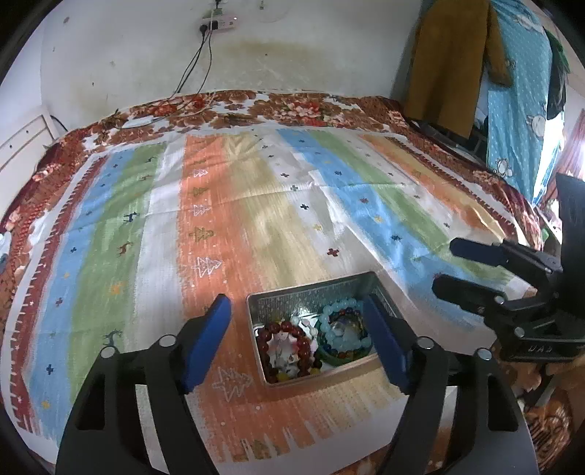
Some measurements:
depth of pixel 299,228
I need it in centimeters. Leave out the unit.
37.7
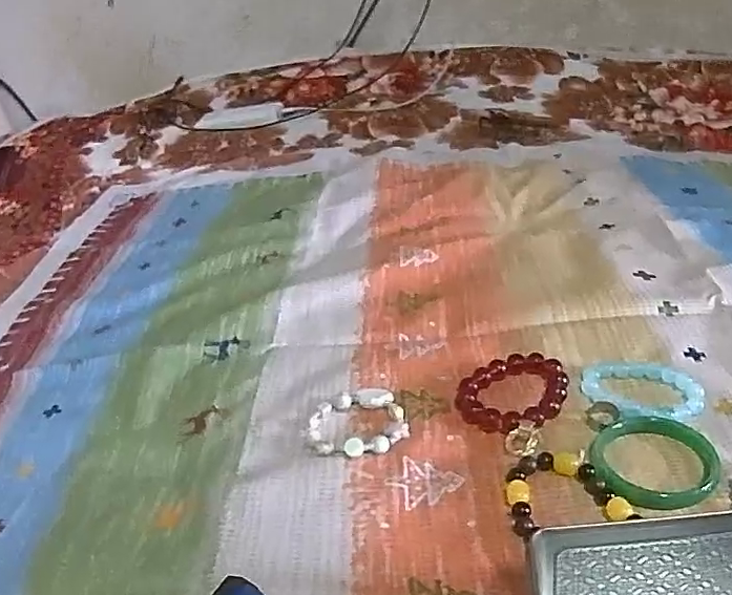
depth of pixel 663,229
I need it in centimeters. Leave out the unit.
57.7
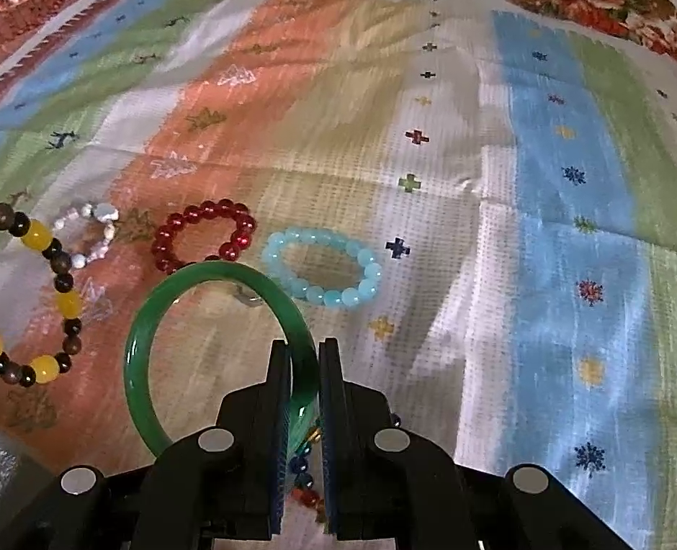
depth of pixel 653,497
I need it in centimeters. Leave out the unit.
19.1
